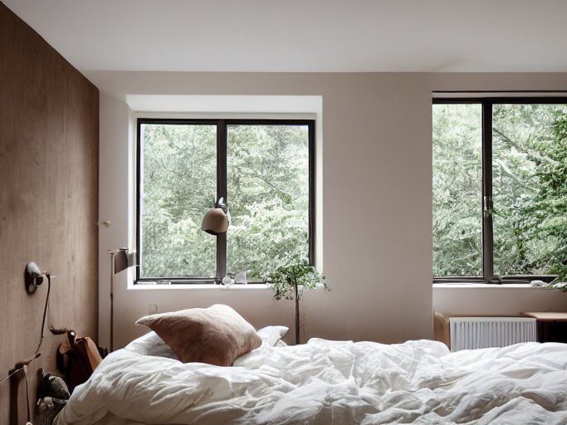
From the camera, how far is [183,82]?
13.0ft

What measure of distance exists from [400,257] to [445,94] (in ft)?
4.76

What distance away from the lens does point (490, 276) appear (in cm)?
424

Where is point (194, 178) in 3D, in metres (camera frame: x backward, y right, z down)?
(-4.46, -0.81, -0.31)

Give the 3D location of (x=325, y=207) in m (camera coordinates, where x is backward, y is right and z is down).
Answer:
(-3.96, 0.34, -0.04)

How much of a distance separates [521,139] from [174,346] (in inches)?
136

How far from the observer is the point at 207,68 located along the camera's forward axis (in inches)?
153

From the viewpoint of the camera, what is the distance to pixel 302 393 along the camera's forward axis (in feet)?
6.88

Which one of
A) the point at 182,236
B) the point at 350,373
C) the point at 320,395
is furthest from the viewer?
the point at 182,236

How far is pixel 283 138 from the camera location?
4.50 m

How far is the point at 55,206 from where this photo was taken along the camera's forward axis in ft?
10.5

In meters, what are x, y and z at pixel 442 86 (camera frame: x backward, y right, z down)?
(-3.96, 1.31, -1.04)

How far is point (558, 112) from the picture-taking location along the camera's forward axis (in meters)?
4.28

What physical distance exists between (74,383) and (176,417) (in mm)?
1500

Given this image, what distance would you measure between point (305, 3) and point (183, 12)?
28.0 inches

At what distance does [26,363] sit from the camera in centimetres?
278

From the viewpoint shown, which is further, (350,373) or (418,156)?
(418,156)

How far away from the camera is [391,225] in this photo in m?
3.94

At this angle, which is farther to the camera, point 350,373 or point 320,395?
point 350,373

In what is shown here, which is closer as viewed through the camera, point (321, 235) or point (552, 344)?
point (552, 344)

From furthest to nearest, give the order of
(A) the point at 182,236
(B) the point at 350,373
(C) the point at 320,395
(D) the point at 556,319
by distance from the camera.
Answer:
(A) the point at 182,236 → (D) the point at 556,319 → (B) the point at 350,373 → (C) the point at 320,395

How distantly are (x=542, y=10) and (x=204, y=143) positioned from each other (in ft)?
9.38

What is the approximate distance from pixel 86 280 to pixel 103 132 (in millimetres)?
1198
